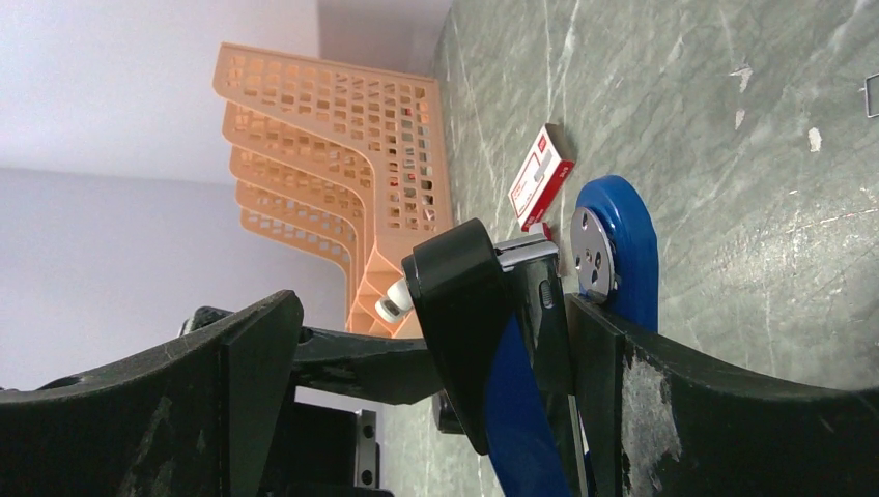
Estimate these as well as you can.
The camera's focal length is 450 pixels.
Q: What is the longest measurement of the box, in metres? Number only.
A: 0.069
Q: which is nearer, the organizer at 340,119 or the box
A: box
Q: I'm wondering how far the organizer at 340,119 is from the box at 547,166. I need it in metres. Number only.
A: 0.325
